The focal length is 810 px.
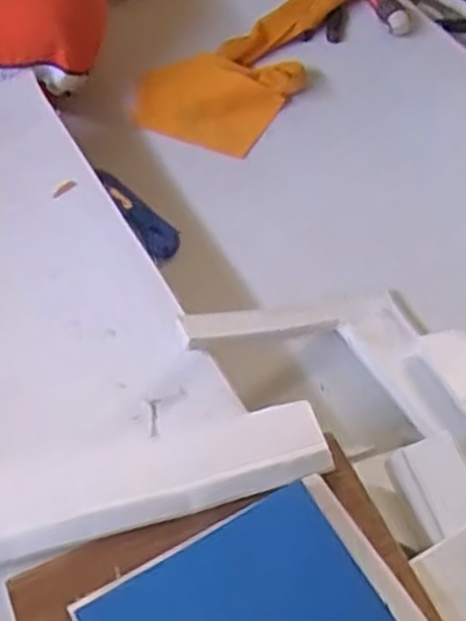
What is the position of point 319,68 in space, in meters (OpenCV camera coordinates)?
(0.101, -0.281, 0.931)

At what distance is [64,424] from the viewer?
584mm

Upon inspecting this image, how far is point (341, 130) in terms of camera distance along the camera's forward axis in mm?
855

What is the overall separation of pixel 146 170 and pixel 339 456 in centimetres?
43.5

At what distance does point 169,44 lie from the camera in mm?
1038

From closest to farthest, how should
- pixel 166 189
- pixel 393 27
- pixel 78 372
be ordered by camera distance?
1. pixel 78 372
2. pixel 166 189
3. pixel 393 27

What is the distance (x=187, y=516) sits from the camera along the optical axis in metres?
0.515

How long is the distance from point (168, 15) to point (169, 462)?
0.695 meters

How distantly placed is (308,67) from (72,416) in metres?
0.527

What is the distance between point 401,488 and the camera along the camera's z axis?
55.0cm

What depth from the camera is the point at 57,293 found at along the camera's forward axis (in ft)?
2.167

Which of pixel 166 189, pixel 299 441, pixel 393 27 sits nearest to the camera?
pixel 299 441

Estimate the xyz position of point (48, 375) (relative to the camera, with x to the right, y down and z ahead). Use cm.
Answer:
(-13.8, 4.9, 61.7)

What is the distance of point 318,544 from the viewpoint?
0.486m

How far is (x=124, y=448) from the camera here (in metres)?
0.560

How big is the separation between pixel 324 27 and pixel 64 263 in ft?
1.572

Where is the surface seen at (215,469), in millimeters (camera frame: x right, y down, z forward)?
(-11, 103, 528)

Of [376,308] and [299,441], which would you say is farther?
[376,308]

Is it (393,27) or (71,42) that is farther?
(393,27)

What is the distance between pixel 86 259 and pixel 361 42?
47.0 cm

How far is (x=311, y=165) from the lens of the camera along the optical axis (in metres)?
0.830

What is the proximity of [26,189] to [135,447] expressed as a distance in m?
0.287
